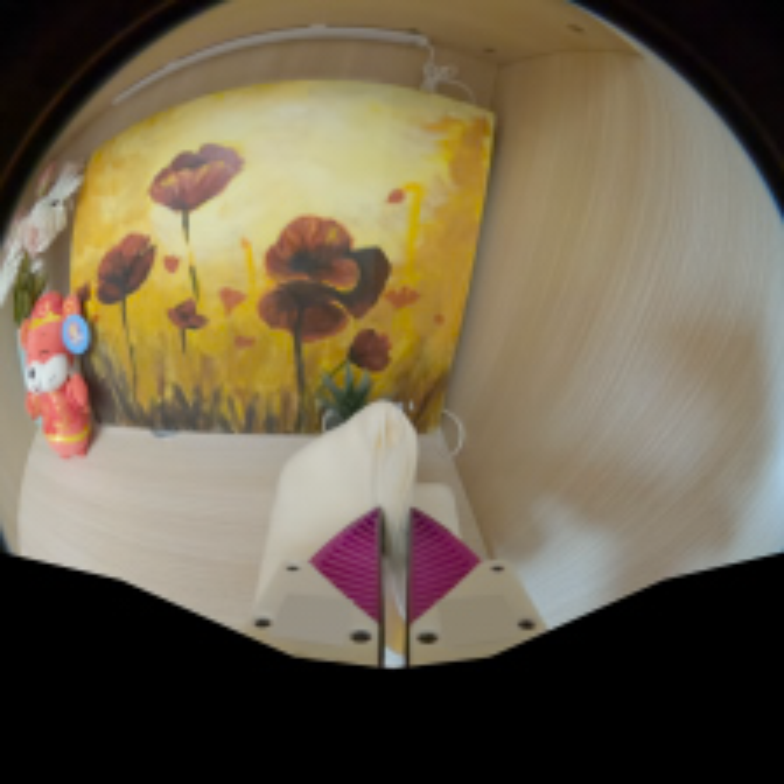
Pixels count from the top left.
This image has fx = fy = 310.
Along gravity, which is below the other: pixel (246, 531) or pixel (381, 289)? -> pixel (246, 531)
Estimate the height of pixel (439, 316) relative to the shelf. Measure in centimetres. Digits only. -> 15.4
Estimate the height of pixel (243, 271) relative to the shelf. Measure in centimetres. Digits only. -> 18.9
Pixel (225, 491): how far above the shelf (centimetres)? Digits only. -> 0.0
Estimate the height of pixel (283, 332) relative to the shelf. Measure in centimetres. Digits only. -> 13.0
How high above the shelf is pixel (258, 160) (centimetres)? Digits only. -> 29.4
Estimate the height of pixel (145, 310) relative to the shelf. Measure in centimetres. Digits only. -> 15.6
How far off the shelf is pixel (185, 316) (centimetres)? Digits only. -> 14.7
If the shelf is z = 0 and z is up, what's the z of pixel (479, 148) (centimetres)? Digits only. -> 33.5
